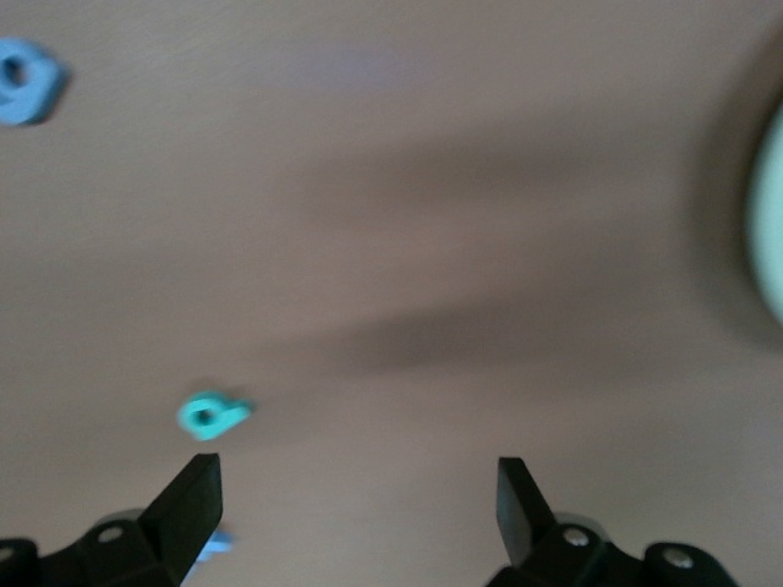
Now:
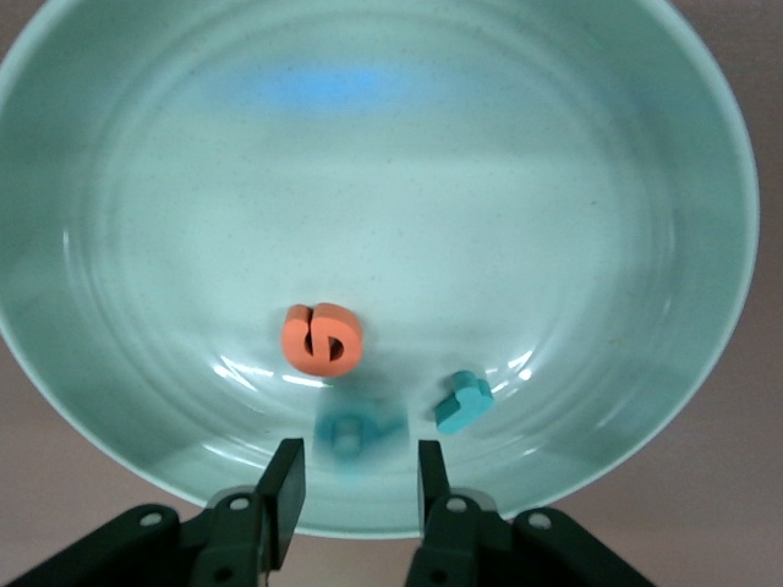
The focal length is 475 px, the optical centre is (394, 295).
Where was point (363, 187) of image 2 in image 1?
out of view
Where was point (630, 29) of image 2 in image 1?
out of view
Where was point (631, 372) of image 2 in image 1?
out of view
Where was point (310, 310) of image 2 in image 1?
out of view
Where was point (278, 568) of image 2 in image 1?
on the gripper
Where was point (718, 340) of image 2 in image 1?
out of view
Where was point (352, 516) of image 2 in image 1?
out of view
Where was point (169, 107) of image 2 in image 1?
out of view
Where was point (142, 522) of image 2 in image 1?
on the gripper
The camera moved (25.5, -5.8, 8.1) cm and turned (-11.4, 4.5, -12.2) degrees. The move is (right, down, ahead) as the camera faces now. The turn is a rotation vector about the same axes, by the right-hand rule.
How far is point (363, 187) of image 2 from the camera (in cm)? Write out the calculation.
In image 1: out of view, so can't triangulate
Estimated depth ≈ 12.8 cm
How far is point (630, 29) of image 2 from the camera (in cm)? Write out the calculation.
In image 1: out of view, so can't triangulate
Estimated depth ≈ 9.2 cm
